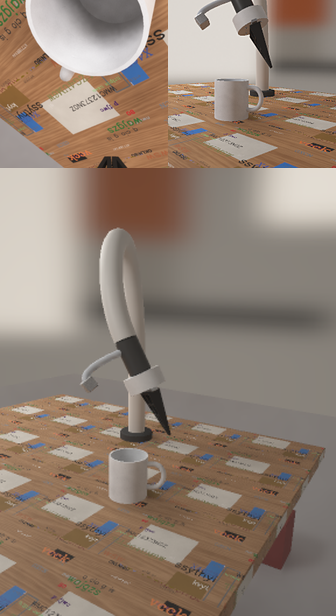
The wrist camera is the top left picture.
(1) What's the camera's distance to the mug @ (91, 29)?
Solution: 200 mm
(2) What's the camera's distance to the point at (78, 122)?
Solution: 331 mm
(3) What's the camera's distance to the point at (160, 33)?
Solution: 210 mm
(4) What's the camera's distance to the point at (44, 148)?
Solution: 402 mm
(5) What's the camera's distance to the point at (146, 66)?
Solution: 238 mm
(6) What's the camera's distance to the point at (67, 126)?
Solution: 344 mm
